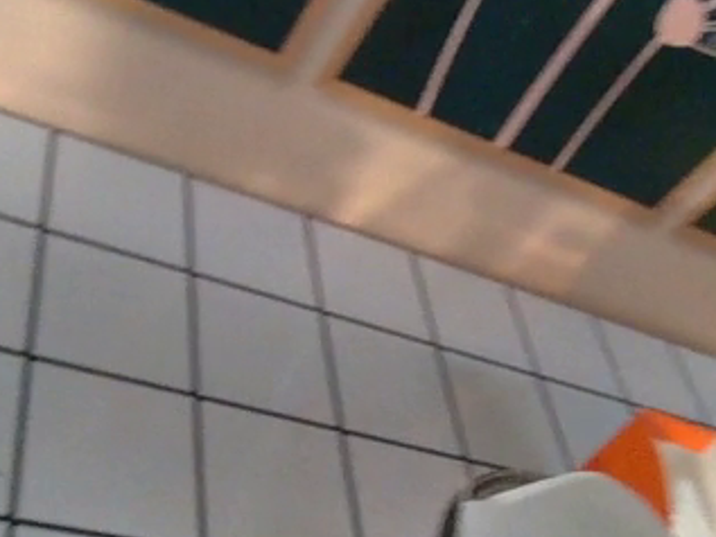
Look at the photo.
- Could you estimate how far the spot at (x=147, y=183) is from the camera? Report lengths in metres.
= 0.616
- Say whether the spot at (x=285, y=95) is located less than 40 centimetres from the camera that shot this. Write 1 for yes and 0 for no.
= 0
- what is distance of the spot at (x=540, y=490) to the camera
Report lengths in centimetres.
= 29.5
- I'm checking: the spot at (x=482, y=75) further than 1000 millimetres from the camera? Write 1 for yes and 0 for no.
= 0
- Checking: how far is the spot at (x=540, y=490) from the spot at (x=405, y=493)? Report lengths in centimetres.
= 26.8
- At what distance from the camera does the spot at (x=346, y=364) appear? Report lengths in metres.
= 0.604
